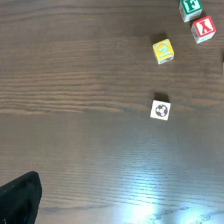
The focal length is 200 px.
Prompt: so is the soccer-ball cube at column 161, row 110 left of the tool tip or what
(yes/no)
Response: no

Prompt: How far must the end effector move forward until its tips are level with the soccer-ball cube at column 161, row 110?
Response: About 24.6 centimeters, forward only.

